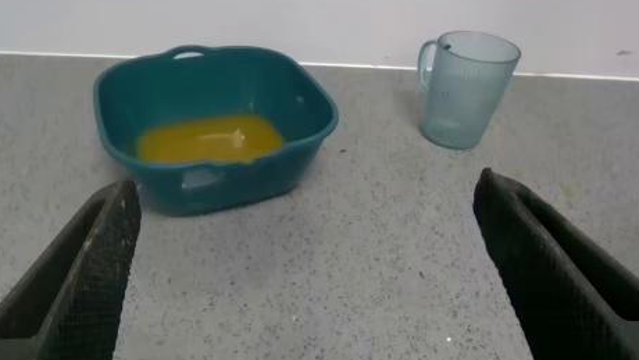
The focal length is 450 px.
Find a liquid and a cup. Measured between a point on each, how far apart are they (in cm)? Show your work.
Liquid: at (231, 138), depth ≈ 51.3 cm
Cup: at (453, 97), depth ≈ 47.3 cm
Difference across the image ≈ 24.1 cm
Depth difference = 51.3 − 47.3 = 4.0 cm
Total distance = √(difference across the image² + depth difference²) = √(24.1² + 4.0²) = 24.4 cm
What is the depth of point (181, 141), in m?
0.51
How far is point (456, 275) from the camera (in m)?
0.37
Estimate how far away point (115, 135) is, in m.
0.43
